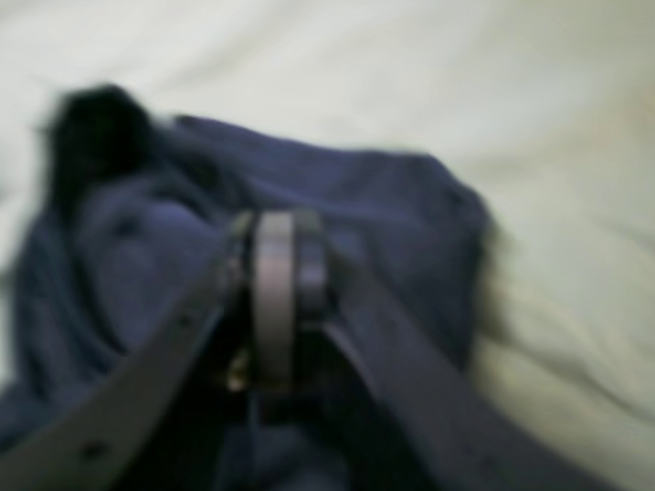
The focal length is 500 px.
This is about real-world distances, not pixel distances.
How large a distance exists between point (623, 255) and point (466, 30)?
0.136 meters

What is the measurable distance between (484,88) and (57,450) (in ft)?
0.816

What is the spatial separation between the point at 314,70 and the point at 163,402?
0.769 feet

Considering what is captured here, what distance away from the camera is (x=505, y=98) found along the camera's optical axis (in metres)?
0.252

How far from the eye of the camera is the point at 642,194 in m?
0.229

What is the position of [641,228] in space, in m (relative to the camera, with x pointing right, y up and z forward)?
(0.131, 0.006, 0.223)

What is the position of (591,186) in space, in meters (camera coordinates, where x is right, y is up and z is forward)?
(0.114, 0.025, 0.231)

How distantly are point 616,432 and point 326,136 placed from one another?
0.575ft

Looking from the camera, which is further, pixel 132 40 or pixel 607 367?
pixel 132 40

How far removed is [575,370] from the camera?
0.205 meters

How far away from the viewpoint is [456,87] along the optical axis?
0.841ft

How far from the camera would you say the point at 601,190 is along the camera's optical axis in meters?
0.231

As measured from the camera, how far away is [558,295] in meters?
0.215

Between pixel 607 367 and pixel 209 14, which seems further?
pixel 209 14

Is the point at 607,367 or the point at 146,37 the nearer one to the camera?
the point at 607,367

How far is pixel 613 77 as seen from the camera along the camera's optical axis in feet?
0.828

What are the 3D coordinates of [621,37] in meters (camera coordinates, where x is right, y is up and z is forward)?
(0.141, 0.100, 0.262)

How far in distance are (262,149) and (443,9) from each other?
12.6 centimetres

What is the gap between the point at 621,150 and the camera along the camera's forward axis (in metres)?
0.237

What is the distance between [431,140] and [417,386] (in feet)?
0.636

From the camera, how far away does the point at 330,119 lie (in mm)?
254
